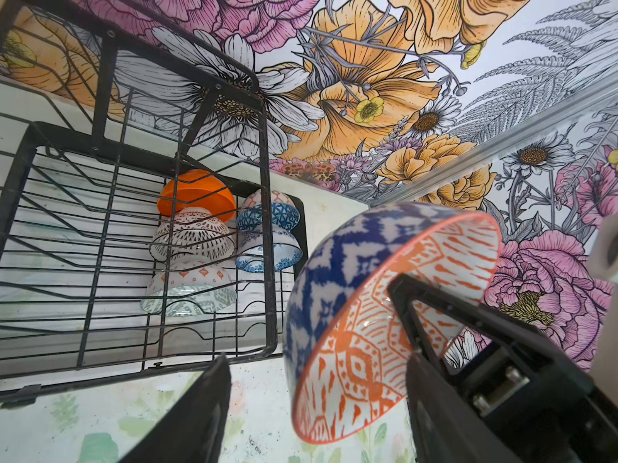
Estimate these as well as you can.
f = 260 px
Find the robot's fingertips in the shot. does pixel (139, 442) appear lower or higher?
Pixel (139, 442) is lower in the shot.

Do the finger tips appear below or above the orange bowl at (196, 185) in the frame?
In the frame, the finger tips are below the orange bowl at (196, 185).

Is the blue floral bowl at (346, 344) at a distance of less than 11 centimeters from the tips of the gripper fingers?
yes

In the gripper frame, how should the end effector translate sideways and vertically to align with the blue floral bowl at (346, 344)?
Move the gripper 1.7 centimeters right and 4.5 centimeters down.

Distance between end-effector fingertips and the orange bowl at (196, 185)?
The orange bowl at (196, 185) is 35.0 centimeters away.

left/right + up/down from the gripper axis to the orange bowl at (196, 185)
The in-plane displacement from the gripper axis to the orange bowl at (196, 185) amounts to 17.4 centimeters left and 3.6 centimeters down.

